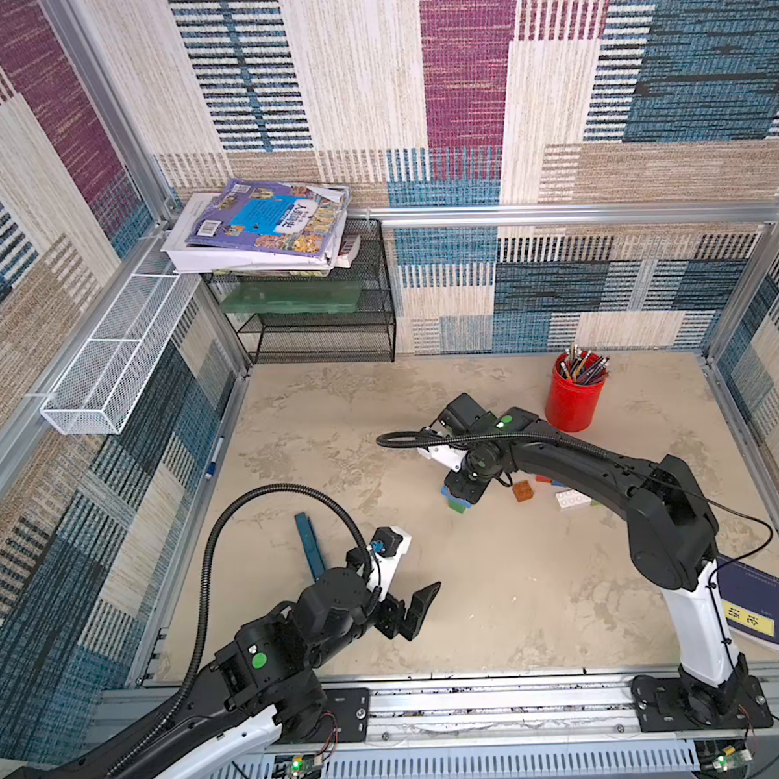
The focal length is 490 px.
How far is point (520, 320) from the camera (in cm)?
120.1
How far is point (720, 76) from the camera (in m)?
0.795
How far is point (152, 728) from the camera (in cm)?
48.9
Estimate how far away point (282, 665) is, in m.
0.542
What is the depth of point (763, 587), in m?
0.866
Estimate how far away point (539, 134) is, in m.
0.857
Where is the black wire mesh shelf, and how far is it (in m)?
(341, 312), 0.961 m
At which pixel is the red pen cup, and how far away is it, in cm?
(578, 379), 104.2 cm
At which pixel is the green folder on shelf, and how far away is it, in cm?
(236, 296), 102.7 cm
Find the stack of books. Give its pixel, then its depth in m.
(248, 228), 0.810 m
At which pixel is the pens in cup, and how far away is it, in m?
(583, 367), 1.040 m
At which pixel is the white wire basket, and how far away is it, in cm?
(96, 396), 71.1 cm
